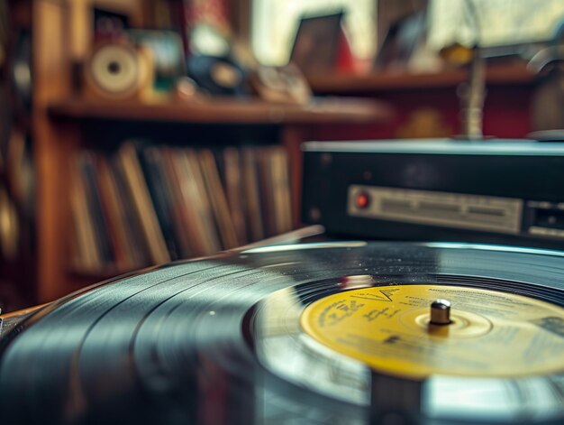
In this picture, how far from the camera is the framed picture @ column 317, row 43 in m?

2.83 m

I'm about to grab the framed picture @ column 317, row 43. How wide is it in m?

0.13 m

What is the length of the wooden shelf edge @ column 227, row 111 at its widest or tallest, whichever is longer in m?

0.79 m

